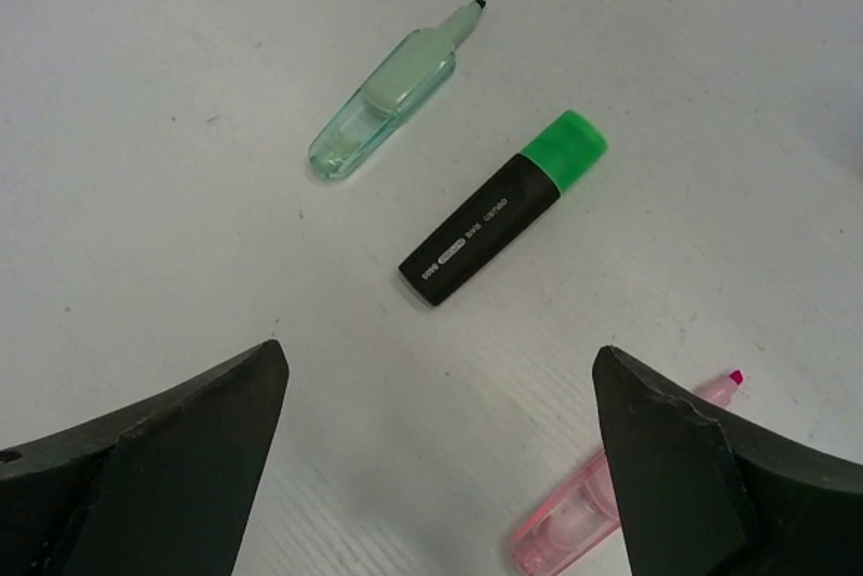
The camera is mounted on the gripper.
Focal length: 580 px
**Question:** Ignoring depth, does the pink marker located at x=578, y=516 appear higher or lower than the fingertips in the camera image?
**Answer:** In the camera image, the pink marker located at x=578, y=516 appears lower than the fingertips.

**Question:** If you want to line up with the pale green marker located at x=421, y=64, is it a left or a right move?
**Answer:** From what I can see, left.

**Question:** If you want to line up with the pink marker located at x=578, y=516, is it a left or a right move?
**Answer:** From what I can see, right.

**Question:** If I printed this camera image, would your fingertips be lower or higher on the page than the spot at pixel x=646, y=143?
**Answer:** In the camera image, the fingertips appear lower than the spot at pixel x=646, y=143.

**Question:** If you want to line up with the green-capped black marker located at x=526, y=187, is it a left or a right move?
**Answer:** From what I can see, right.

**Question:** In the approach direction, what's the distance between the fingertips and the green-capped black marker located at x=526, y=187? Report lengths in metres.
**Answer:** Estimated 0.110 metres.

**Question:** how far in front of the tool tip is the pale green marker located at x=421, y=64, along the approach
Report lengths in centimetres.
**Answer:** 16.8 centimetres along the approach axis.

